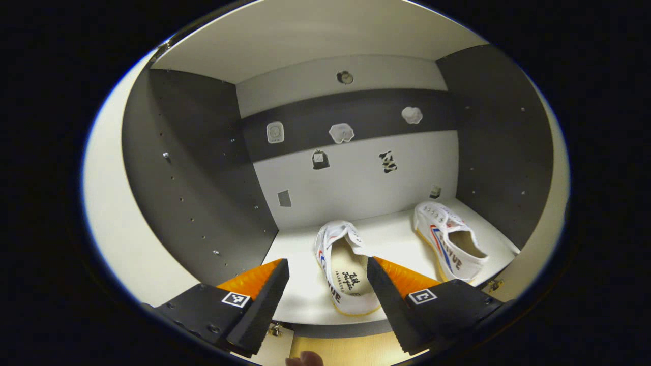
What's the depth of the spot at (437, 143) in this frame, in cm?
28.7 cm
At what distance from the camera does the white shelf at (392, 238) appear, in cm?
29.3 cm
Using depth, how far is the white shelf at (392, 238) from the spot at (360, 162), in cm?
18.5 cm
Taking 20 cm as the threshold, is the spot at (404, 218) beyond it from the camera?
Yes
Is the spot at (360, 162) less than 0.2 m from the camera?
No
